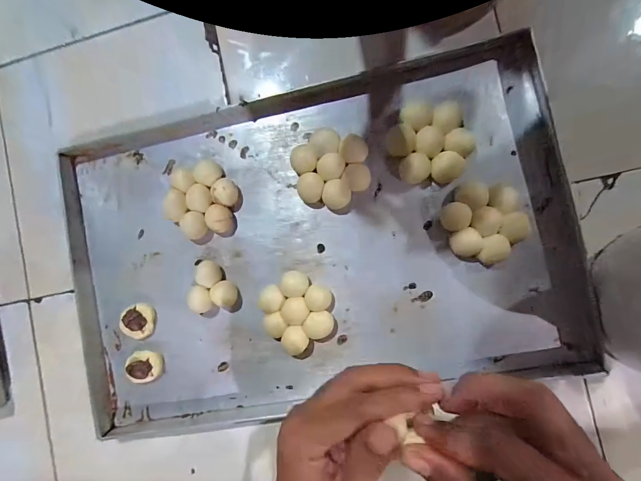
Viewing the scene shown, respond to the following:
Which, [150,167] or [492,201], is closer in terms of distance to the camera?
[492,201]

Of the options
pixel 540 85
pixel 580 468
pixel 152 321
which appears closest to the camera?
pixel 580 468

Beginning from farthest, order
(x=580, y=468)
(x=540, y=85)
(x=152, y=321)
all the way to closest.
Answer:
(x=152, y=321)
(x=540, y=85)
(x=580, y=468)

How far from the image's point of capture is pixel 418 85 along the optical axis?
0.47m

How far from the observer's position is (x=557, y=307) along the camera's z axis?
427 millimetres

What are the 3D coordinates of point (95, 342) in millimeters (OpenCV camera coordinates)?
(-345, 157, 497)

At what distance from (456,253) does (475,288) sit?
53mm

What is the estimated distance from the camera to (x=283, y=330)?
0.45m

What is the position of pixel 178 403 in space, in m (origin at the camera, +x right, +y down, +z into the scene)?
(-0.215, 0.247, 0.493)

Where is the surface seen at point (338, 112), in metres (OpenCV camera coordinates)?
(0.026, -0.188, 0.478)

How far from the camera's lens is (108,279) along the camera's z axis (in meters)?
0.52

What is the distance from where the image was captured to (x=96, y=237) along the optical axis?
0.52 m

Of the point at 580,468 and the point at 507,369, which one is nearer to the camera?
the point at 580,468

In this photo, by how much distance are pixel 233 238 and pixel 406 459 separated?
1.270 feet

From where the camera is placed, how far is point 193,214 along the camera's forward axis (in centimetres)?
47.7

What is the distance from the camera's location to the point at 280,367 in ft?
1.55

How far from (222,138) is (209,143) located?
0.02 meters

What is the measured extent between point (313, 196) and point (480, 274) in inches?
9.82

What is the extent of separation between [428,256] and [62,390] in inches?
24.74

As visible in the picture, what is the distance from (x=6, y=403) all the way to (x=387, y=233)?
0.67 meters

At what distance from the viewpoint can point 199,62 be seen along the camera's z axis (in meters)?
0.73

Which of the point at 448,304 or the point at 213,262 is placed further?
the point at 213,262

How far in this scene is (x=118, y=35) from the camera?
610 millimetres
